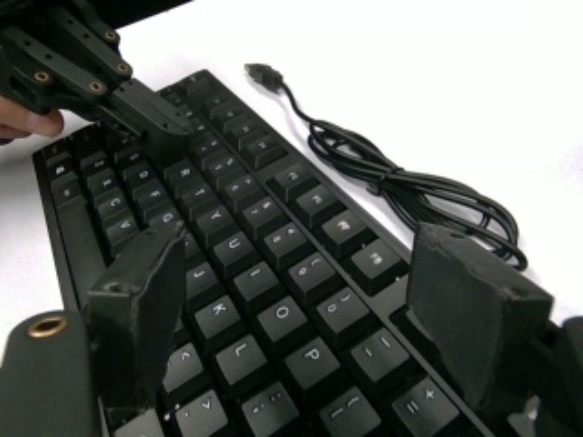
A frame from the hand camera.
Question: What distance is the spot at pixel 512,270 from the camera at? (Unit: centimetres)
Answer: ~7.7 centimetres

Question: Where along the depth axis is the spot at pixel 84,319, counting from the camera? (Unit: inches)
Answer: ~2.5 inches

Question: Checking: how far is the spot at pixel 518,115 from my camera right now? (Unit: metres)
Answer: ~0.227 metres

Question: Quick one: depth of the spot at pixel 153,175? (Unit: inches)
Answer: ~7.9 inches

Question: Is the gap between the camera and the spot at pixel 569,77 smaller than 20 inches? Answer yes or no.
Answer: yes

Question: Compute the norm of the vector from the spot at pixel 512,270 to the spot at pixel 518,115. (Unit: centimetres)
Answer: ~18.3 centimetres

